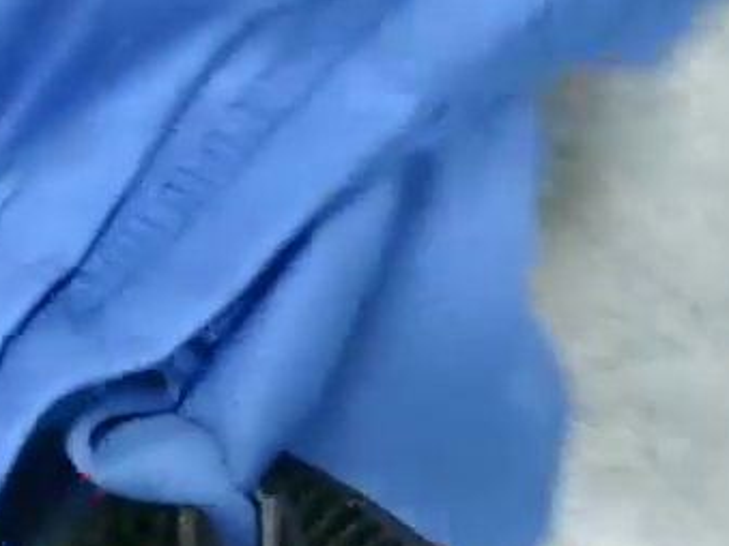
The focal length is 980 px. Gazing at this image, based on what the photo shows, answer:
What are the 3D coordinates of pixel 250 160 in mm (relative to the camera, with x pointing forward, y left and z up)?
(111, 13, 13)

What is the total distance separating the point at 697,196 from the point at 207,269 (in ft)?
0.334

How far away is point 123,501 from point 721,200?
0.120 m

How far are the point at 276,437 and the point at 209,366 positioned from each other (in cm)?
1.2

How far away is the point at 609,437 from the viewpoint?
7.44 inches

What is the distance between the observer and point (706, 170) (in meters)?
0.176

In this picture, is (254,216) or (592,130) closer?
(254,216)

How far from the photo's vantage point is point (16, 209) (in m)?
0.109

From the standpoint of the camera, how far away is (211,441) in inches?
4.51

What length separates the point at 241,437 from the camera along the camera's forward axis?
0.115 meters

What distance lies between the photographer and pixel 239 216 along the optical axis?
0.366 feet

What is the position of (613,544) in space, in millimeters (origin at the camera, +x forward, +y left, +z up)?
(195, -48, -52)

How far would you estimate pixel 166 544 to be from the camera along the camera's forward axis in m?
0.106

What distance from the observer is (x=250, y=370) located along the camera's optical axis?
115 millimetres

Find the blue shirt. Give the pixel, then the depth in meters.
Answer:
[272,138], 0.110 meters

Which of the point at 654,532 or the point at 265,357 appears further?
the point at 654,532
